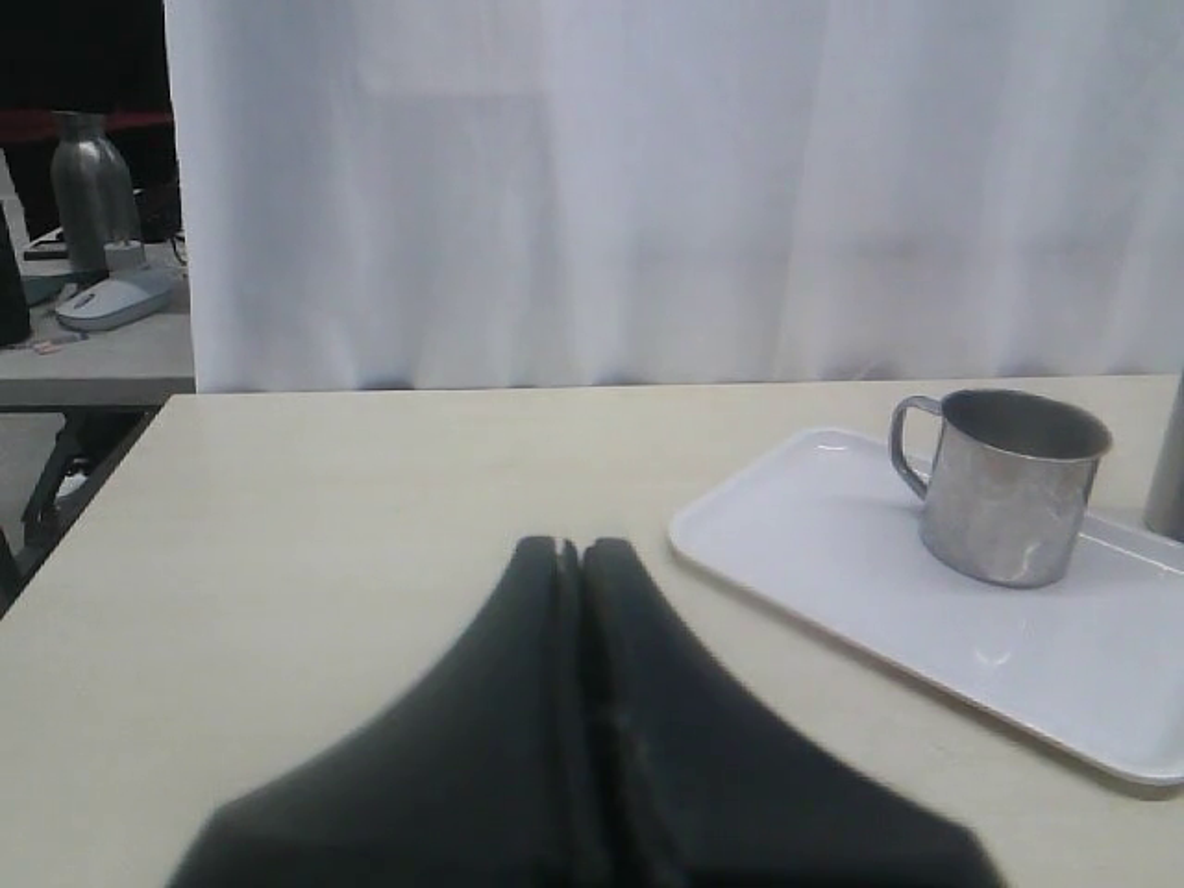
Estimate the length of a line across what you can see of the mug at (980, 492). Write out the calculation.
Physical size ≈ 10.7 cm
Opposite edges: (955, 569), (1014, 392)
Size in the image = sqrt((1014 - 955)^2 + (569 - 392)^2) = 187 px
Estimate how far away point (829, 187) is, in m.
0.660
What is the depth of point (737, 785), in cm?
6.3
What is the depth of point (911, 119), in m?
0.641
